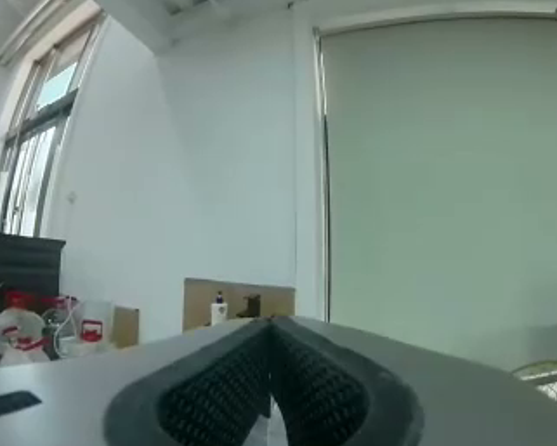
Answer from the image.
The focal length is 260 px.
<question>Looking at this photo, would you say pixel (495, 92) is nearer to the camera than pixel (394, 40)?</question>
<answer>Yes</answer>
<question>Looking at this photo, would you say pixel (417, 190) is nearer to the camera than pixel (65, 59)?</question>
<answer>Yes</answer>
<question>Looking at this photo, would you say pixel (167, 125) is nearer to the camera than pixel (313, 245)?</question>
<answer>No</answer>
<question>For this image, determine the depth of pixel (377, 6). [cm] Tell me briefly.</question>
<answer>Around 125 cm.</answer>
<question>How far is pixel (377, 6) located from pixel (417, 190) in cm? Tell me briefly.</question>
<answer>119 cm or so.</answer>
